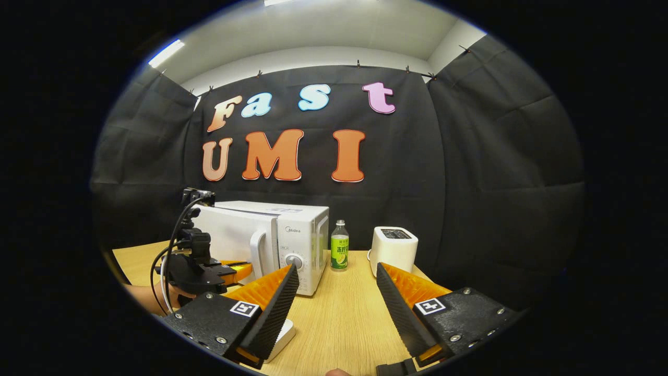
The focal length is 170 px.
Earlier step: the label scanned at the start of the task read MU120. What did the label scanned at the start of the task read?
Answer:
MU120
Camera distance of the white microwave oven at x=271, y=243?
Answer:
0.319 m
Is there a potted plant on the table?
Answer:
No, there is no potted plant on the table.
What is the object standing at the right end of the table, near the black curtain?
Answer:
A white toaster-like appliance
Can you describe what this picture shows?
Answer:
A fisheye view shows gripper fingers over a wooden table with several items on it, in front of black curtains decorated with large colourful letters.
